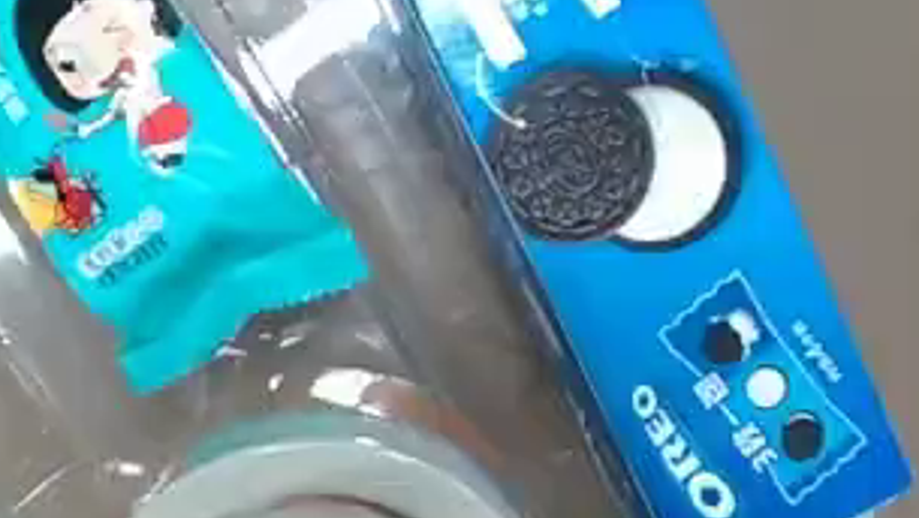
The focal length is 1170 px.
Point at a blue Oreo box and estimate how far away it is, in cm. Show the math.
Location: (592, 109)
Edges: (512, 263), (767, 146)
Size in the image = √((767 − 512)² + (263 − 146)²) = 281 px
Real size ≈ 6.4 cm
Depth = focal length × real size ÷ size in the image = 1170 × 6.4 ÷ 281 = 26.6 cm
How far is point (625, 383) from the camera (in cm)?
27.2
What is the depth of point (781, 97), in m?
0.349
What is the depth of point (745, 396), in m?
0.273
